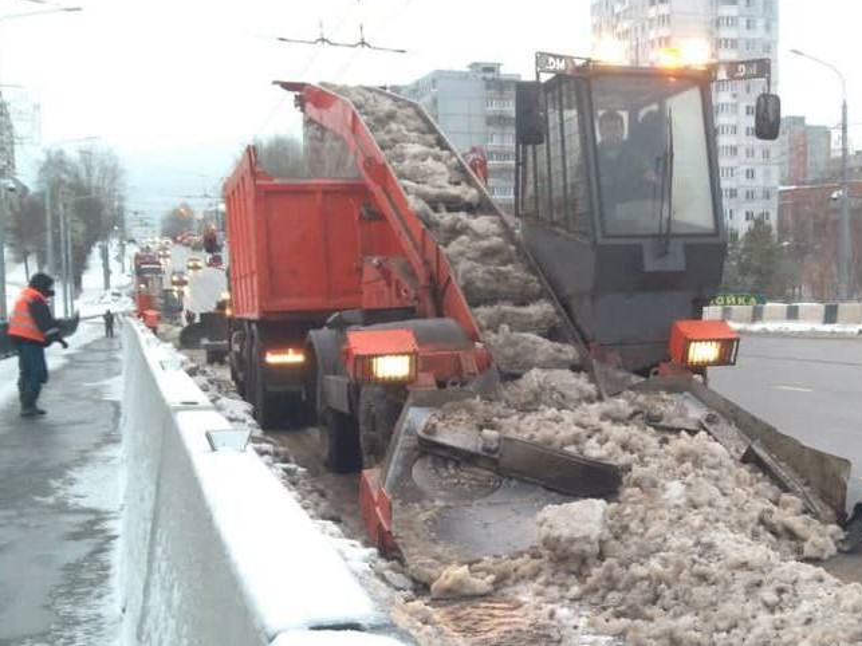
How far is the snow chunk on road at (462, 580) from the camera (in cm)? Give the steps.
Endpoints: (431, 584), (495, 579)
Actual size ≈ 28.7 cm
Apparent size = √((495 - 431)² + (584 - 579)²) = 64 px
Focal length ≈ 1000 px
Depth = focal length · actual size / apparent size = 1000 · 28.7 / 64 = 448.4 cm
